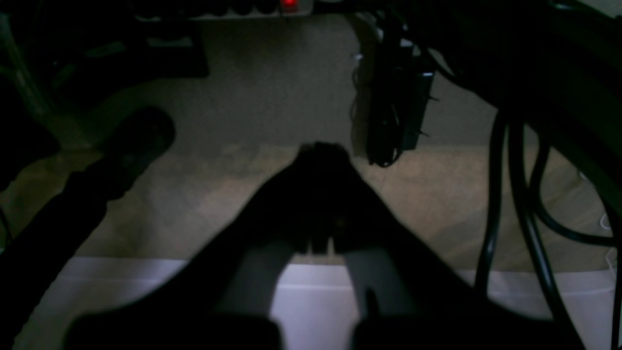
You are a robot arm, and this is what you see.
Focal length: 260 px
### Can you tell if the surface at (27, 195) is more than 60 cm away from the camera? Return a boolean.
true

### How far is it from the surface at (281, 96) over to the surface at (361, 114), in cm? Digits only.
20.1

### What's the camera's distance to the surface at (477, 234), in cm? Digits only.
92.6

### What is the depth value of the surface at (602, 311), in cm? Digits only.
96.1

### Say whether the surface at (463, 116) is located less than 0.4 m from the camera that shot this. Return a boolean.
false

